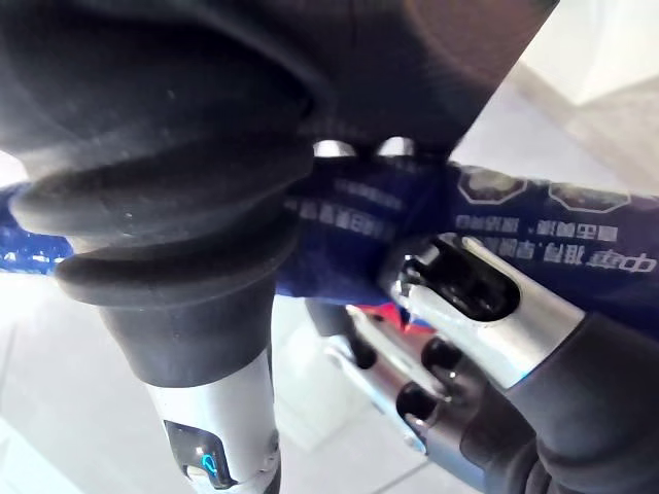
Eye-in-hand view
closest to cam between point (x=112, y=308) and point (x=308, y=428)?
point (x=112, y=308)
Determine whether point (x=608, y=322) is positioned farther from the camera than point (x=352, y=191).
No
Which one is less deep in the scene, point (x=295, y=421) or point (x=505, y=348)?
point (x=505, y=348)
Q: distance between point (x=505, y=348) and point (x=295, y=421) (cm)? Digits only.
86.4
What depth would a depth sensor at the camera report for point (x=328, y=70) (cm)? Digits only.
6.3
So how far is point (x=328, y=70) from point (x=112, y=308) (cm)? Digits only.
6.4
